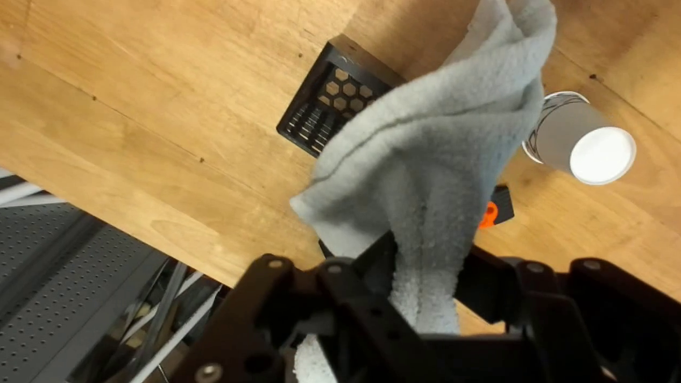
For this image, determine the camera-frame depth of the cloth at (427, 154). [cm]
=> 14.0
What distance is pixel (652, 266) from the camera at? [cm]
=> 47.3
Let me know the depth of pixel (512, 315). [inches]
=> 4.9
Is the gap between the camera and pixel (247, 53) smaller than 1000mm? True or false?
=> True
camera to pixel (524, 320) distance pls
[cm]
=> 10.4
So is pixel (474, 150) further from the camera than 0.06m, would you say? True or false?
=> True
